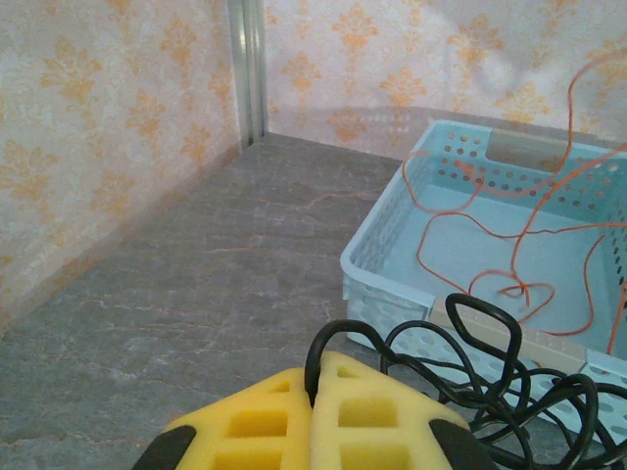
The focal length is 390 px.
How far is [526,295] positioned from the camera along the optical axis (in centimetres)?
34.1

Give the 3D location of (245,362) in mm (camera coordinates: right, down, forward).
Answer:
(-47, 95, 288)

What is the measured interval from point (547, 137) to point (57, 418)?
0.505 m

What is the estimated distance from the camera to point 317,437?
0.057 m

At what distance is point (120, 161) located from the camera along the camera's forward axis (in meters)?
0.406

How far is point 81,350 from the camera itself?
29.4 cm

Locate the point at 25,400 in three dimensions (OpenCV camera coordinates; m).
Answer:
(-0.194, 0.113, 0.262)

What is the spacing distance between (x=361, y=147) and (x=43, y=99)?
387 millimetres

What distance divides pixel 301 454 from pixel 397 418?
17 millimetres

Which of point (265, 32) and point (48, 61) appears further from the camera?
point (265, 32)

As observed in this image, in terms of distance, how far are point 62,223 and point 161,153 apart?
5.49 inches

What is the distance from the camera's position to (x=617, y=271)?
34.1 cm

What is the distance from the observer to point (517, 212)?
44.0cm

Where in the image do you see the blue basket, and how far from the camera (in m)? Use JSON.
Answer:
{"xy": [392, 264], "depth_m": 0.369}

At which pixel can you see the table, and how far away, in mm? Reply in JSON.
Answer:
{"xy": [196, 294], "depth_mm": 341}

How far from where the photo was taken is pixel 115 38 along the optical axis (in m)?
0.360

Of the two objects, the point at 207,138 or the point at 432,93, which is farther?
the point at 207,138

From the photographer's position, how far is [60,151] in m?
0.342

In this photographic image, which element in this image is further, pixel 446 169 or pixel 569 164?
pixel 446 169
